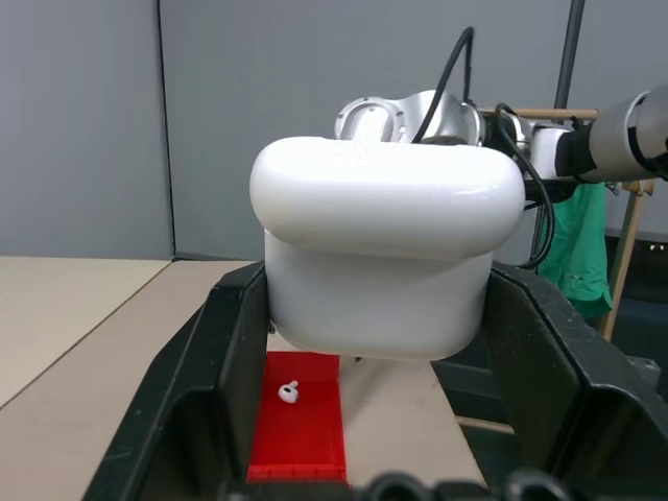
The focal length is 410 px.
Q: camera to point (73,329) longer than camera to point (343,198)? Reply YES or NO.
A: YES.
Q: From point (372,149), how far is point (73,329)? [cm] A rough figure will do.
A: 49 centimeters.
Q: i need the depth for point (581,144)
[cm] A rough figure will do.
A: 35 centimeters.
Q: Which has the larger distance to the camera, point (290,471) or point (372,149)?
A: Point (290,471).
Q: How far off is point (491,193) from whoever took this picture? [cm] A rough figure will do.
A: 7 centimeters.
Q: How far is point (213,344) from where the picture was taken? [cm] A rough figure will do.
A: 7 centimeters.
